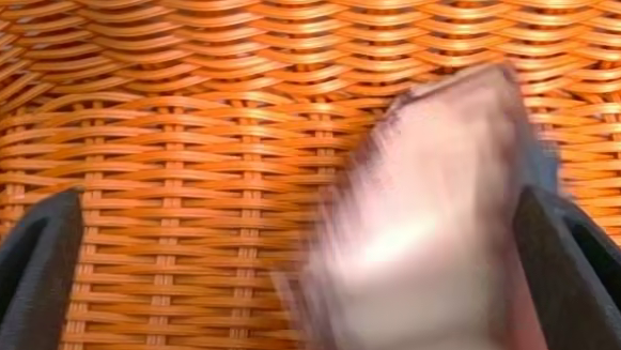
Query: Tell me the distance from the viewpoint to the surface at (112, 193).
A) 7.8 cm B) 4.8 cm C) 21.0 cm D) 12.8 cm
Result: C
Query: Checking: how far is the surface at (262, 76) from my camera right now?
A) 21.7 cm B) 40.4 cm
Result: A
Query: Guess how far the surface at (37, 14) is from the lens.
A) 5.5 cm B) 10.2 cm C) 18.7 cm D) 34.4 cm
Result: C
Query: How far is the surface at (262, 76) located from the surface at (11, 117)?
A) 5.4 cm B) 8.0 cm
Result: B
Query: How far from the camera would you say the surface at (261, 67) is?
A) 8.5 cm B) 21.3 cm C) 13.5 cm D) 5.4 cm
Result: B
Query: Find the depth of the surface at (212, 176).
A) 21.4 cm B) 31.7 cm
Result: A
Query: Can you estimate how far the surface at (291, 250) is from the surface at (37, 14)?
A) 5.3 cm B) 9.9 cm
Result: B
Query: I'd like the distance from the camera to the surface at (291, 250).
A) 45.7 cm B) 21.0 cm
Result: B
